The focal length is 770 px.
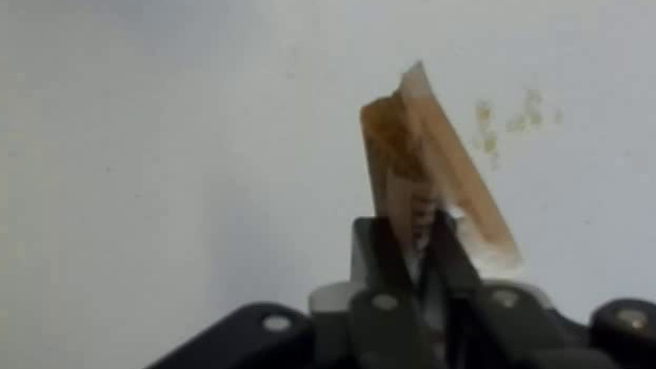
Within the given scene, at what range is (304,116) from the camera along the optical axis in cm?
26.2

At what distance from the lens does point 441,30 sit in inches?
10.00

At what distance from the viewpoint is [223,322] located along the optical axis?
12.2cm

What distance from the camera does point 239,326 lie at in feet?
0.389

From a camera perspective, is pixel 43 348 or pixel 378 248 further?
pixel 43 348

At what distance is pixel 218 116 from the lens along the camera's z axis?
0.263m

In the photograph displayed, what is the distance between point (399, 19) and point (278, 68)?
43 mm

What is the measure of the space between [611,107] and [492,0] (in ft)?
0.169

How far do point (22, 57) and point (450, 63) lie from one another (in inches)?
5.78

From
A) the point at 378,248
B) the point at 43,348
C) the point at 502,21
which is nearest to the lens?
the point at 378,248

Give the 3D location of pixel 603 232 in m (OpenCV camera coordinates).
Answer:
(0.091, 0.016, 0.264)

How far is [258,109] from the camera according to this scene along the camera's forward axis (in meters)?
0.262

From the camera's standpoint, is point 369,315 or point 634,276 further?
point 634,276

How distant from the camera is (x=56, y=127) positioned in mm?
267

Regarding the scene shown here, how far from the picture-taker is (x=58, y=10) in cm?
25.9

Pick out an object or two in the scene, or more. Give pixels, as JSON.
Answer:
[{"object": "pack", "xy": [457, 168]}]

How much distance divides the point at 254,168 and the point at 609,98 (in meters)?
0.118

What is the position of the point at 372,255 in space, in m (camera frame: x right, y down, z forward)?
(0.008, 0.014, 0.151)
